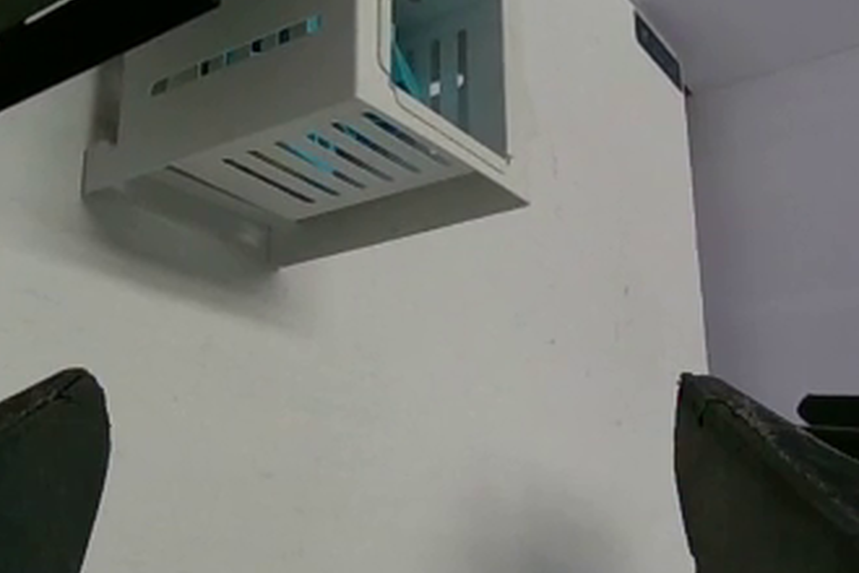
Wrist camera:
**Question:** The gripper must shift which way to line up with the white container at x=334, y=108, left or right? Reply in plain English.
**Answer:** In the photo, the white container at x=334, y=108 is found to the left of the gripper.

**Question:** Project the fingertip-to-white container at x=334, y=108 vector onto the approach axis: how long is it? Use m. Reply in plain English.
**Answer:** The axial distance from the jaws to the white container at x=334, y=108 is 0.159m.

